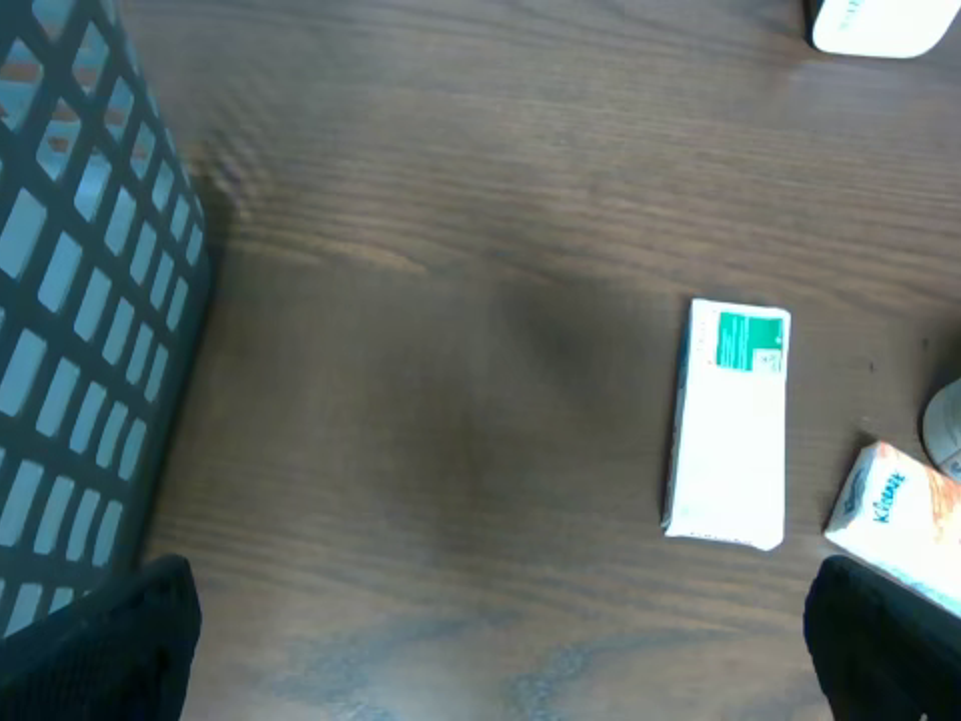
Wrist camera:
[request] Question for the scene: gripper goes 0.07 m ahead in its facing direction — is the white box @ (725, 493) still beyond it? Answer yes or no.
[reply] yes
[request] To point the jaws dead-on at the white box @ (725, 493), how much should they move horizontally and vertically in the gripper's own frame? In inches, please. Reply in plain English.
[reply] In the end effector's frame, pointing the fingers straight at the white box @ (725, 493) calls for a shift of 4.2 in right and 4.6 in down.
